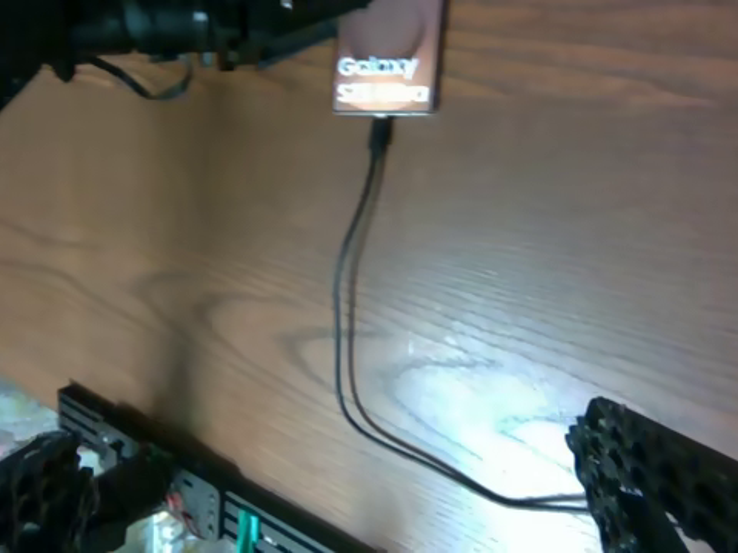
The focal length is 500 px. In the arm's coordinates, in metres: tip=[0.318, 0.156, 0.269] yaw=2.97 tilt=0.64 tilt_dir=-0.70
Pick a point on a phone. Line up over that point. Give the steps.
Phone: pixel (388, 56)
Spot straight below the gripper: (544, 284)
Error right in the image ≈ -0.097 m
Error up in the image ≈ 0.150 m
Image right, in the arm's axes = (cos(yaw), sin(yaw)) = (cos(2.97), sin(2.97)) = (-0.985, 0.171)
Image up, in the arm's axes = (-sin(yaw), cos(yaw)) = (-0.171, -0.985)
Move = error right * image right + error up * image up = -0.097 * (-0.985, 0.171) + 0.150 * (-0.171, -0.985) = (0.070, -0.164) m
New position = tip + move = (0.318, 0.156) + (0.070, -0.164) = (0.388, -0.008) m
Length of the move = sqrt(0.070^2 + (-0.164)^2) = 0.178 m
Lined up before the move (within 0.02 m)? 0.178 >= 0.02, so no
